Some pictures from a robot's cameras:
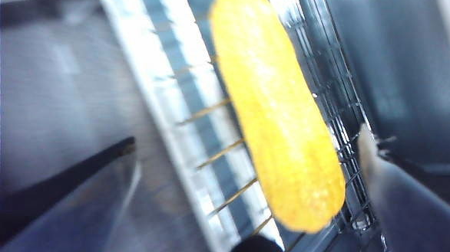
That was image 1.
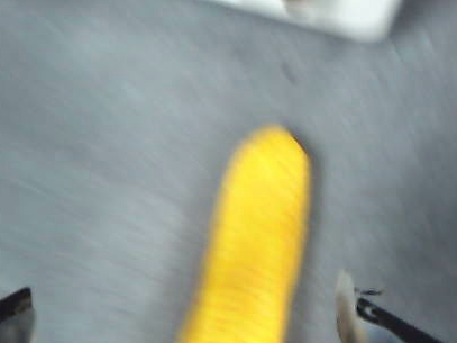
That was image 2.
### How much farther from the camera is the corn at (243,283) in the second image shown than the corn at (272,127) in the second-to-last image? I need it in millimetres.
32 mm.

